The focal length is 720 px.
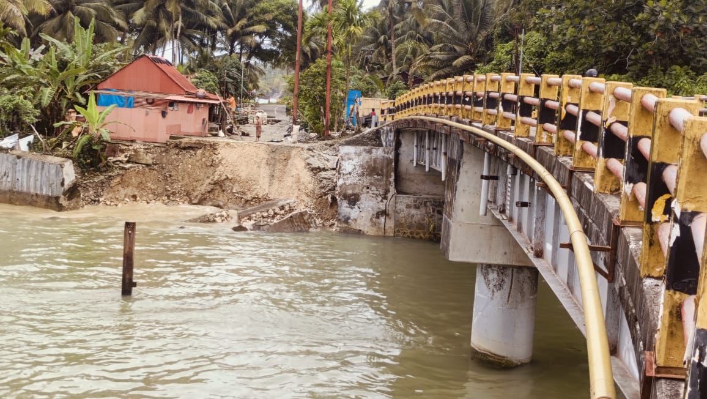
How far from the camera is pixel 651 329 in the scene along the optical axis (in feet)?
11.6

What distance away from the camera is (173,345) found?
1299 cm

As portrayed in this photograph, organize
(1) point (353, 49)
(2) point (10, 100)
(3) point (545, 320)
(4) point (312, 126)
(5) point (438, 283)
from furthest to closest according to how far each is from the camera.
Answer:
(1) point (353, 49)
(4) point (312, 126)
(2) point (10, 100)
(5) point (438, 283)
(3) point (545, 320)

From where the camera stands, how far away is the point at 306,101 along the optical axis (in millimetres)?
39312

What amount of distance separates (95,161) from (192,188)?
462 cm

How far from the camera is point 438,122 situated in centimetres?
1376

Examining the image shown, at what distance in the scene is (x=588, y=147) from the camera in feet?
21.2

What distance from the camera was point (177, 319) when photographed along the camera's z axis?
14703 millimetres

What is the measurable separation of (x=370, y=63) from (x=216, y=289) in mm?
49278

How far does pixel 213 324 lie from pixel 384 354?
3.59 meters

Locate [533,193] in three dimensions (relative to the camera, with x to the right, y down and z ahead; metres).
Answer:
(2.27, -0.07, 9.11)

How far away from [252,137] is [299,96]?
4.10 m

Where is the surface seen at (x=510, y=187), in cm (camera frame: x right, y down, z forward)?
(236, -18, 1086)

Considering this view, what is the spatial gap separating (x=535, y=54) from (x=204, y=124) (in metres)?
17.4

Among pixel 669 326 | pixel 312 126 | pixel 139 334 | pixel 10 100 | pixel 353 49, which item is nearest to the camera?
pixel 669 326

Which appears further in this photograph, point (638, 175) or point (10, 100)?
point (10, 100)

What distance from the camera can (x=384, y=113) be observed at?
34656 millimetres

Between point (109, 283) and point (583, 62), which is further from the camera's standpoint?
point (583, 62)

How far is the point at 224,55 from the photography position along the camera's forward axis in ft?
224

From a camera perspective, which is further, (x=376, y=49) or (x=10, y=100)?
(x=376, y=49)

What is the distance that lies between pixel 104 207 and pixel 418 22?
3706cm

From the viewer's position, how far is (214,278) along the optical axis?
1852 cm

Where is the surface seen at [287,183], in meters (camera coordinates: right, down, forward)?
(-2.75, -0.67, 29.95)
